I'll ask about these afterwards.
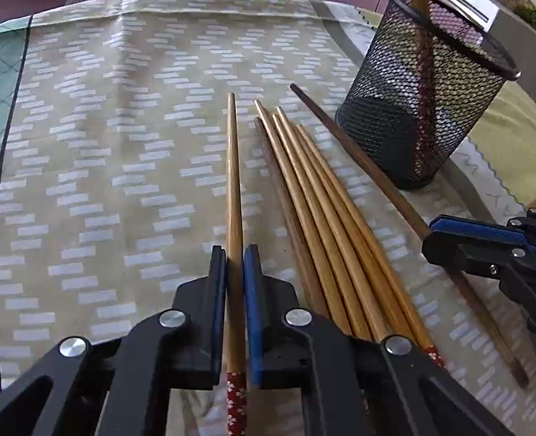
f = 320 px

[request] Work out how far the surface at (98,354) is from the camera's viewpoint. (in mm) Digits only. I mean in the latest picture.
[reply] 70
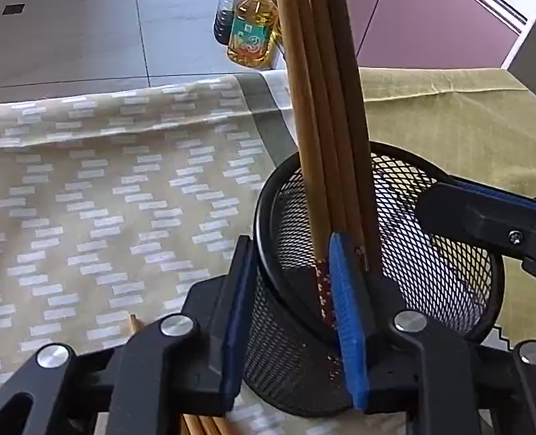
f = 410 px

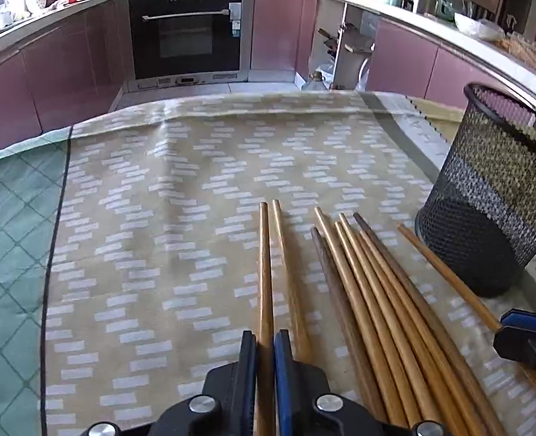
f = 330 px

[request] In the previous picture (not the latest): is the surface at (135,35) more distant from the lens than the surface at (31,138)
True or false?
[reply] True.
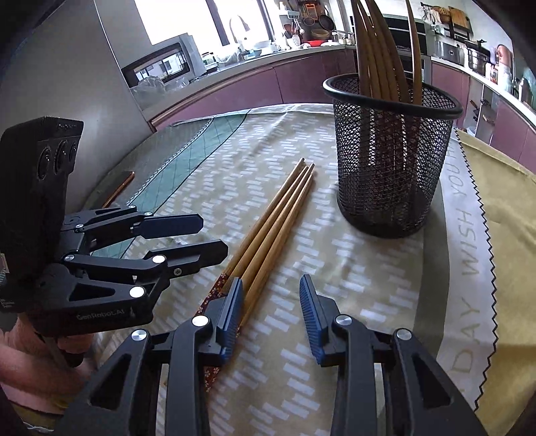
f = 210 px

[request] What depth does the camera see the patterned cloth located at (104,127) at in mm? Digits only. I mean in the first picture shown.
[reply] 157
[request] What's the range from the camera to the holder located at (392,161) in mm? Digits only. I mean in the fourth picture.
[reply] 91
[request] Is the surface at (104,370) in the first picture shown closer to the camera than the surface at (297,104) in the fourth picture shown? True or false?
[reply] True.
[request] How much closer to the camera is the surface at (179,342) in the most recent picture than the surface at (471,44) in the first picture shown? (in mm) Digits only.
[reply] 92
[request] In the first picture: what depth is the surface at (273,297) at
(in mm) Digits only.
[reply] 97
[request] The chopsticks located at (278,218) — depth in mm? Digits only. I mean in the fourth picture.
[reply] 163
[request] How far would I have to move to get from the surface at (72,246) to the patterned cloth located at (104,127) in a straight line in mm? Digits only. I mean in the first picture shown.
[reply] 72
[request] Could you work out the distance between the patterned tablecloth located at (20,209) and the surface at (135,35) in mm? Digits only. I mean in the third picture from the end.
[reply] 1618
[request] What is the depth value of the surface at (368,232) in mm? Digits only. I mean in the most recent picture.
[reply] 139
